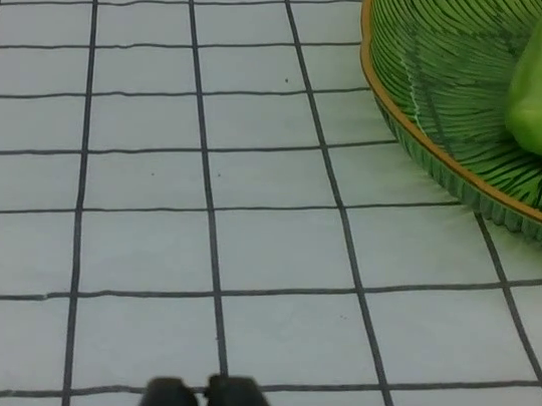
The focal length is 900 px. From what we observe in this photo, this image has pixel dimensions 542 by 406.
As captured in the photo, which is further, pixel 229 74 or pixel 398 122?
pixel 229 74

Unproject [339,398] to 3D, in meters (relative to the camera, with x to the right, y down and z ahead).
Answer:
(0.021, 0.059, 0.276)

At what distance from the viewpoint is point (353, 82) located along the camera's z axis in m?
0.404

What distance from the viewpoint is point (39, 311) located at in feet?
0.950

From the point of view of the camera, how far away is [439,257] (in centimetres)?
32.4

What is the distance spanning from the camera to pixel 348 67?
0.414m

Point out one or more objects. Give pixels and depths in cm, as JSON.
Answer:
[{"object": "green plate", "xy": [442, 29], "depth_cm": 41.8}]

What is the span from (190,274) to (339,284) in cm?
5.1

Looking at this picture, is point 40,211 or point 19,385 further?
point 40,211

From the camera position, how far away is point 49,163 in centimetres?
34.7

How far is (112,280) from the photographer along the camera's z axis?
11.92 inches

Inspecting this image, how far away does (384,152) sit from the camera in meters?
0.367

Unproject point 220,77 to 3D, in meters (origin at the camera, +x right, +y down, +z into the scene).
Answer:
(-0.023, -0.056, 0.403)

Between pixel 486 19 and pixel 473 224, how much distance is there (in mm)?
132

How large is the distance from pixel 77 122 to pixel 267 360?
0.466 ft

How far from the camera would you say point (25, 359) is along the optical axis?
0.275 meters

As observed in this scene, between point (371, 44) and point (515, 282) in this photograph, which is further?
point (371, 44)
